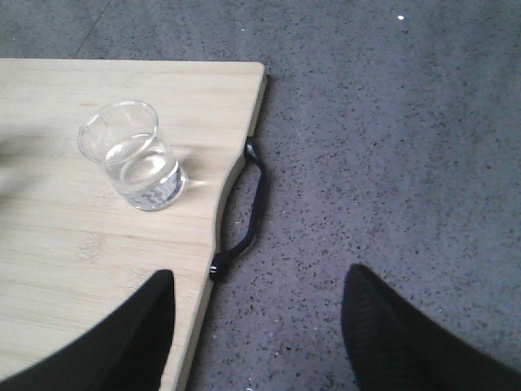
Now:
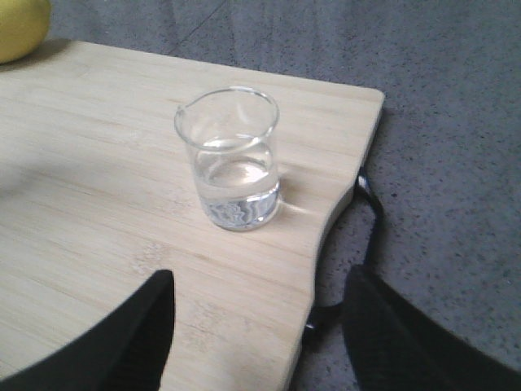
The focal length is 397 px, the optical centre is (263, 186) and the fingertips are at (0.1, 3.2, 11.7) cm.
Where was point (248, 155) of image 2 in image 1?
[150, 149]
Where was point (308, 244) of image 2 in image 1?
[209, 209]
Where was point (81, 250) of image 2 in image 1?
[37, 251]
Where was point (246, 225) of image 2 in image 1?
[160, 204]
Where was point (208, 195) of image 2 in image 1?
[125, 190]
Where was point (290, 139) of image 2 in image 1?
[188, 123]
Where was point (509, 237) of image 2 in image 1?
[360, 169]
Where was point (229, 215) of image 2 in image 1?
[146, 200]
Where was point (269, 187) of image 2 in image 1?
[170, 173]
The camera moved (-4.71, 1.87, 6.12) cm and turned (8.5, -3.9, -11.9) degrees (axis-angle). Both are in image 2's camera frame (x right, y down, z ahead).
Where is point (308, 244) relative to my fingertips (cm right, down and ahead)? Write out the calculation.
In image 1: (209, 209)
Lens distortion: small
Corrected for the turn = (209, 209) rotated by (-8.5, 3.9, 11.9) degrees = (226, 259)
Parallax in x = 226 - 308 = -82 px
Pixels from centre = 226 - 263 = -37 px
Depth = (focal length * move right - pixels from centre * move ahead) / parallax = (397 * (-4.71) - (-37) * 6.12) / (-82) = (-1869.87 - (-226.44)) / (-82) = -1643.43 / (-82) = 20.0 cm
Right of the camera = (x - centre x) * depth / focal length = (308 - 263) * 20.0 / 397 = 2.3 cm
Down from the camera = (y - centre y) * depth / focal length = (244 - 186) * 20.0 / 397 = 2.9 cm
Offset = (right, down, depth) - fingertips = (2.3, 2.9, 20.0) - (0.1, 3.2, 11.7) = (2.2, -0.3, 8.3) cm
Would the fingertips close on that exact spot? no
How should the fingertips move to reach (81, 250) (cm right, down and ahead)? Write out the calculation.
In image 1: (37, 251)
Lens distortion: small
Corrected for the turn = (37, 251) rotated by (-8.5, 3.9, 11.9) degrees = (52, 264)
Parallax in x = 52 - 81 = -29 px
Pixels from centre = 52 - 263 = -211 px
Depth = (focal length * move right - pixels from centre * move ahead) / parallax = (397 * (-4.71) - (-211) * 6.12) / (-29) = (-1869.87 - (-1291.32)) / (-29) = -578.55 / (-29) = 19.9 cm
Right of the camera = (x - centre x) * depth / focal length = (81 - 263) * 19.9 / 397 = -9.1 cm
Down from the camera = (y - centre y) * depth / focal length = (250 - 186) * 19.9 / 397 = 3.2 cm
Offset = (right, down, depth) - fingertips = (-9.1, 3.2, 19.9) - (0.1, 3.2, 11.7) = (-9.2, 0.0, 8.2) cm
Would the fingertips close on that exact spot? no
